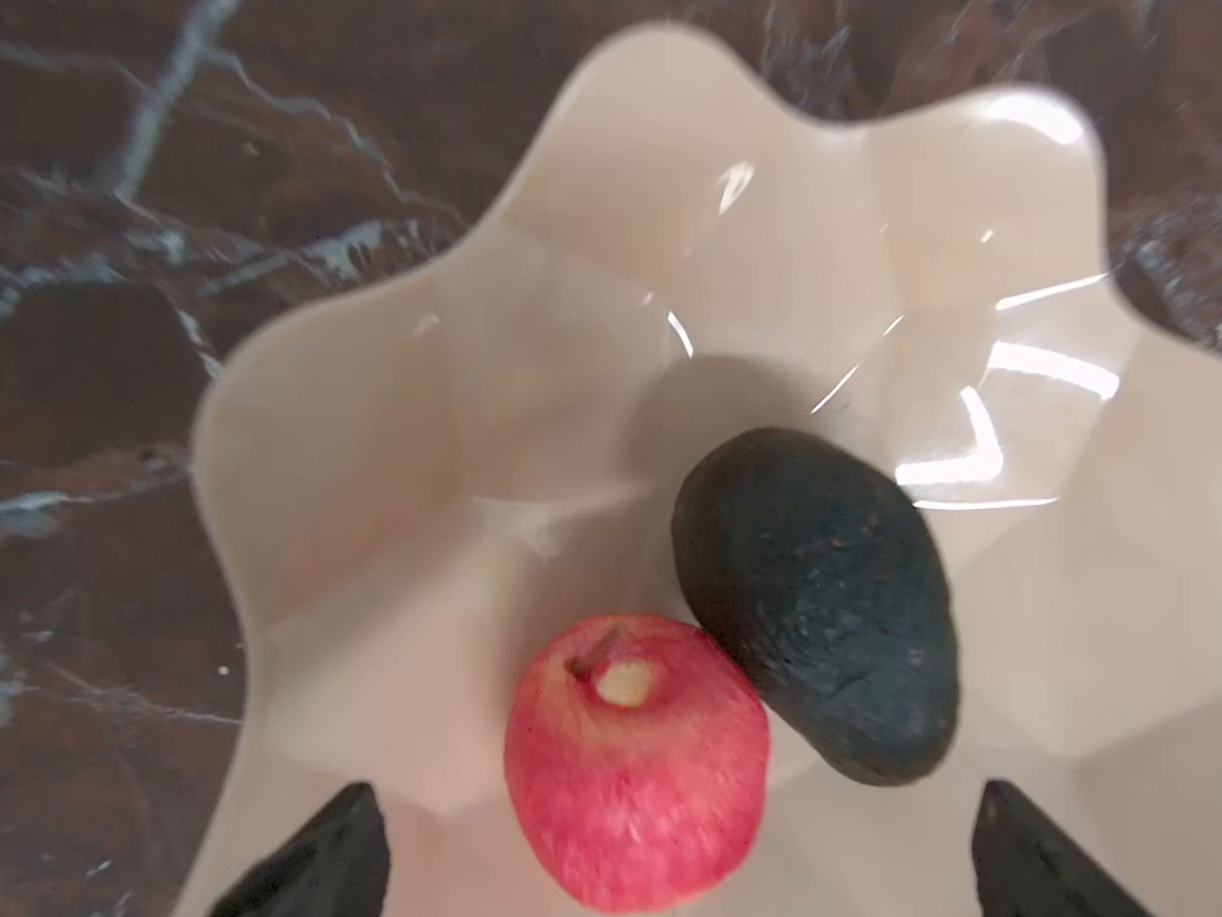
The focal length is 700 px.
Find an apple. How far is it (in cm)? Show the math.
Location: (635, 766)
Opposite edges: (505, 765), (768, 765)
Apparent size = 768 - 505 = 263 px
Actual size ≈ 5.3 cm
Depth = focal length × actual size / apparent size = 700 × 5.3 / 263 = 14.1 cm
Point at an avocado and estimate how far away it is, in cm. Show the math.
Location: (818, 605)
Opposite edges: (712, 450), (954, 739)
Apparent size = √((954 - 712)² + (739 - 450)²) = 377 px
Actual size ≈ 8.4 cm
Depth = focal length × actual size / apparent size = 700 × 8.4 / 377 = 15.6 cm
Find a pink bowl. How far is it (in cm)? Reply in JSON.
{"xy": [655, 240], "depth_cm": 16.5}
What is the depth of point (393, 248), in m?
0.190
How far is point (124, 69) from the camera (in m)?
0.179
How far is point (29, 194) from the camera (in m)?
0.172
